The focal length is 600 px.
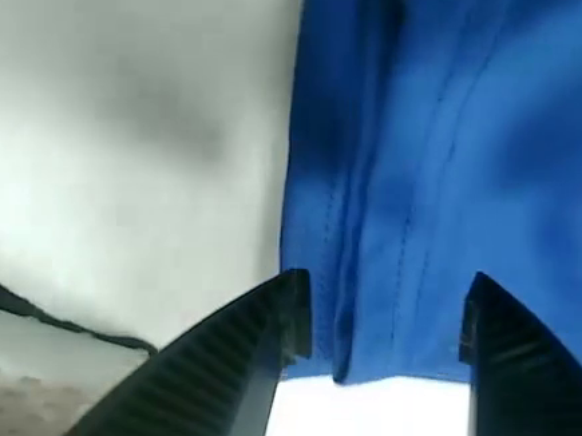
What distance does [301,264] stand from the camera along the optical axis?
0.151m

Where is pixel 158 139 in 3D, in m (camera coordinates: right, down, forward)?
(-0.030, -0.018, 0.142)

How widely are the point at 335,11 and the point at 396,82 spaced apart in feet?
0.062

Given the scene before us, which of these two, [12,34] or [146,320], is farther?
[146,320]

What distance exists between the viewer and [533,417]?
0.085 m

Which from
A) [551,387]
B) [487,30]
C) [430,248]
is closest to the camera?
[551,387]

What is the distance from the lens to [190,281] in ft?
0.528

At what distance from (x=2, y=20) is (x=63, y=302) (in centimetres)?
7.4

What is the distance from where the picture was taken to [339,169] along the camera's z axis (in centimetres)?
13.7

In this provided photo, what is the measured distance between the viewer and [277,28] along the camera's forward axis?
125 millimetres

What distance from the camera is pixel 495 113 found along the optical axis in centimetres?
12.6

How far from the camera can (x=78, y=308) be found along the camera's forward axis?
170 mm

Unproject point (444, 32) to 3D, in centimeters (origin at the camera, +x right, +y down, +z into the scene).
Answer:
(3.1, -3.7, 11.8)

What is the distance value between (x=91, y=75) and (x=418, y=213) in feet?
0.260

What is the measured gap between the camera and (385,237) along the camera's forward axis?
0.142 meters

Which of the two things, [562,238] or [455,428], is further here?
[455,428]

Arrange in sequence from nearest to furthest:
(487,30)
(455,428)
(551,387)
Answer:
(551,387) → (487,30) → (455,428)

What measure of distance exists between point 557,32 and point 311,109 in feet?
0.173

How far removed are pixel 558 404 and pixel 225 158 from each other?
88 mm

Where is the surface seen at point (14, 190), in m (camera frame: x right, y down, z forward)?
(-0.067, -0.007, 0.154)

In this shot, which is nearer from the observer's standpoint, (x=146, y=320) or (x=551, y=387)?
(x=551, y=387)

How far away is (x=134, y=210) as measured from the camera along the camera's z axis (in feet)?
0.500

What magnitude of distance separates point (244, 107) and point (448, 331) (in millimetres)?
78
